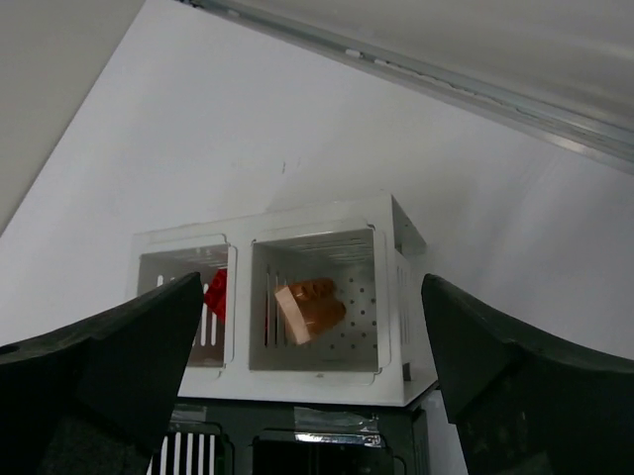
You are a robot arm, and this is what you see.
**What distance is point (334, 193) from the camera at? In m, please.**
About 0.366 meters.

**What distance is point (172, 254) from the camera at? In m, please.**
About 0.268 meters.

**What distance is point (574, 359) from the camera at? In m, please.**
About 0.071 meters.

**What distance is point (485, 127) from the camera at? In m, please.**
About 0.327 meters.

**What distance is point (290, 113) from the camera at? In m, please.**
About 0.408 meters.

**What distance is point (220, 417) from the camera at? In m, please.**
About 0.215 meters.

